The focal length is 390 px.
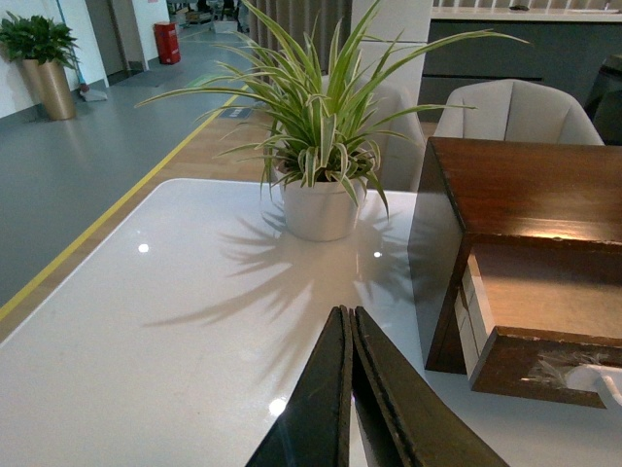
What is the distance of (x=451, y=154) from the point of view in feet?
1.691

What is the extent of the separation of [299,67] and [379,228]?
0.328 metres

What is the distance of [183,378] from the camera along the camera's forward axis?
471 millimetres

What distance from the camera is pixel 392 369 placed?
74 mm

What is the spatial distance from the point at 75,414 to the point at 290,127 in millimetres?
482

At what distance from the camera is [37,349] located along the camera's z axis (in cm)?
50.7

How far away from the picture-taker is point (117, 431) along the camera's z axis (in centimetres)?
41.6

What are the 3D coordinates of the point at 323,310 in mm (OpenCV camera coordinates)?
(19, 106, 569)

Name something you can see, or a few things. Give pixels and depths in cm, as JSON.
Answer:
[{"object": "drawer", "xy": [544, 365], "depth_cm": 29.4}]

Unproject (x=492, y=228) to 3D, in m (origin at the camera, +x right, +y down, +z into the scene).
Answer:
(0.171, -0.010, 0.363)

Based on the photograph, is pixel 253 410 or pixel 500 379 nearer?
pixel 500 379

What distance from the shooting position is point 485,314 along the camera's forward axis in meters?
0.320

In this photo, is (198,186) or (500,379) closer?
(500,379)

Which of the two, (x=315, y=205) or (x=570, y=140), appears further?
(x=570, y=140)

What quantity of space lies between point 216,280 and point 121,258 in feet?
0.612

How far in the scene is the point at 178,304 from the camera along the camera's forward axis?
0.579 m

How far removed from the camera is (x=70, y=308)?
56.8cm

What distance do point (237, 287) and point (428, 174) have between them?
0.333 meters
